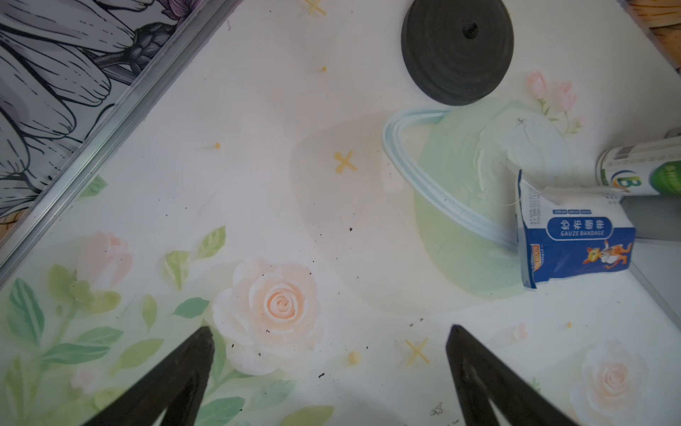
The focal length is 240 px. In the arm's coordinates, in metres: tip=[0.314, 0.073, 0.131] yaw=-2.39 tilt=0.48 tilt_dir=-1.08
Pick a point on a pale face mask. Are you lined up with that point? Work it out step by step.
Pale face mask: pixel (461, 192)
Going straight down, the gripper lands at: (315, 263)
Gap right in the picture ≈ 0.151 m
Gap up in the picture ≈ 0.063 m
Picture right, in the arm's axes = (cos(yaw), sin(yaw)) = (cos(-2.39), sin(-2.39)) = (-0.731, -0.683)
Picture up, in the arm's axes = (-sin(yaw), cos(yaw)) = (0.683, -0.731)
Move = gap right × picture right + gap up × picture up = 0.151 × (-0.731, -0.683) + 0.063 × (0.683, -0.731) = (-0.067, -0.149) m
Goal = tip + move = (0.314, 0.073) + (-0.067, -0.149) = (0.247, -0.076) m
Length of the move = √((-0.067)² + (-0.149)²) = 0.163 m
Lined up (within 0.02 m)? 0.163 ≥ 0.02, so no
